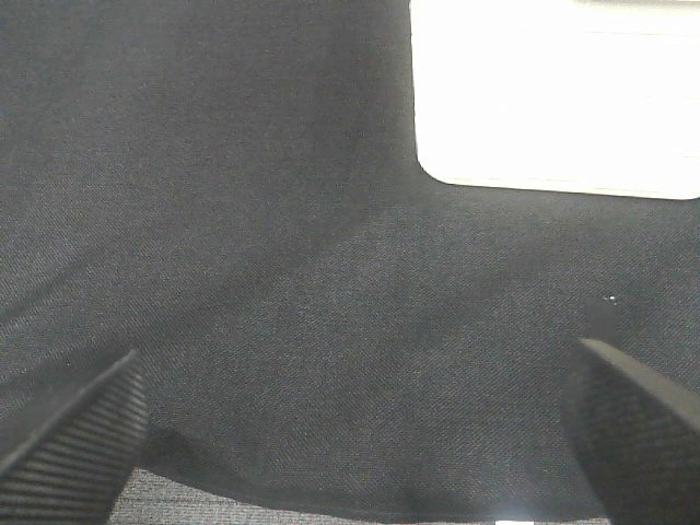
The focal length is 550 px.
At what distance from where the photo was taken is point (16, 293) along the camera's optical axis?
1.160 feet

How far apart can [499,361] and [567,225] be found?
110mm

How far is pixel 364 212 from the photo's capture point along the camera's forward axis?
37.9 centimetres

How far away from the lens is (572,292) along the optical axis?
33.8 cm

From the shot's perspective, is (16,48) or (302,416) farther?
(16,48)

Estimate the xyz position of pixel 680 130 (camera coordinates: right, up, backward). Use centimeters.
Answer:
(18.5, 6.3, -31.0)

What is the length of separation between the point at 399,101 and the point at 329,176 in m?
0.093

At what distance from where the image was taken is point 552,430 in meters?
0.294

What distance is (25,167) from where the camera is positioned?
1.358 feet

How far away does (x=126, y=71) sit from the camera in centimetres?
47.0

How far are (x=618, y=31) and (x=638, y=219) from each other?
0.147m

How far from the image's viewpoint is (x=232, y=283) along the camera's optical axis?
1.153ft

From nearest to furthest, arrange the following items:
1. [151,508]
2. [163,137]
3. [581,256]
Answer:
1. [151,508]
2. [581,256]
3. [163,137]

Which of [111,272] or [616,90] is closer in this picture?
[616,90]

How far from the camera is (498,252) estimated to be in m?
0.356

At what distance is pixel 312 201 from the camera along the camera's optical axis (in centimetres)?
38.6

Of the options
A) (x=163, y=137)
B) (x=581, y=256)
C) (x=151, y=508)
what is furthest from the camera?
(x=163, y=137)

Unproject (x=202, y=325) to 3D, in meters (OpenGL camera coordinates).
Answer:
(-0.090, -0.050, -0.336)

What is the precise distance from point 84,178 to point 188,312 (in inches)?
5.75

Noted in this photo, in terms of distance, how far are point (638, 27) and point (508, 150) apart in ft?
0.333

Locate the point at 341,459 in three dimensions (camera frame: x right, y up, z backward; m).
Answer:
(-0.004, -0.114, -0.289)

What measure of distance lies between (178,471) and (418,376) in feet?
0.453

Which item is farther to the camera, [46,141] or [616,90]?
[46,141]
